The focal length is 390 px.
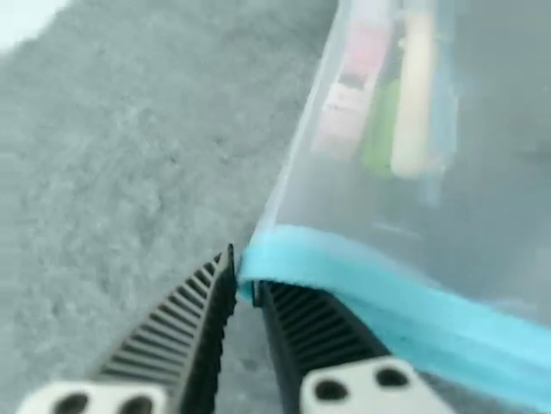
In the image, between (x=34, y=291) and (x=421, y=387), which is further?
(x=34, y=291)

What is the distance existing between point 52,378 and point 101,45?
0.748ft

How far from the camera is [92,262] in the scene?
0.21 m

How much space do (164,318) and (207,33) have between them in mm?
214

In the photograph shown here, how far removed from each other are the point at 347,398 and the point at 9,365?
0.20 m

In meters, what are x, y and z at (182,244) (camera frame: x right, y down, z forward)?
(-0.046, 0.017, 0.193)

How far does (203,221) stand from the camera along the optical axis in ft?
0.64

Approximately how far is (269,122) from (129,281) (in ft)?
0.35

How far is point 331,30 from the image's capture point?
0.22 metres

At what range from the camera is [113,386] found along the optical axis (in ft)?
0.24

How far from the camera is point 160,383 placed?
7.8cm

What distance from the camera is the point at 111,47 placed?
0.28 m

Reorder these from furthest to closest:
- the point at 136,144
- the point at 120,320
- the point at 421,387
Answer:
1. the point at 136,144
2. the point at 120,320
3. the point at 421,387

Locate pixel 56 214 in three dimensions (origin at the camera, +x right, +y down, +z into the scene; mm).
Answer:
(-130, 3, 232)

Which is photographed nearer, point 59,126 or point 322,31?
point 322,31

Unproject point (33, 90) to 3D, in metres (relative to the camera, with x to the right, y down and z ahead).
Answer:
(-0.183, -0.090, 0.295)

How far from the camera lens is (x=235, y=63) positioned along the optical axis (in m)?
0.23

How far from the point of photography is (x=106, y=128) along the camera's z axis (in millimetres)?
249

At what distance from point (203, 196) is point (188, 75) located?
0.296ft

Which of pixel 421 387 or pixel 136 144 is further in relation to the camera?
pixel 136 144

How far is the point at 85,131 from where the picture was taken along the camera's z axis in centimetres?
25.5

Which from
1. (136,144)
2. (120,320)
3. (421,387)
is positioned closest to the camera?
(421,387)
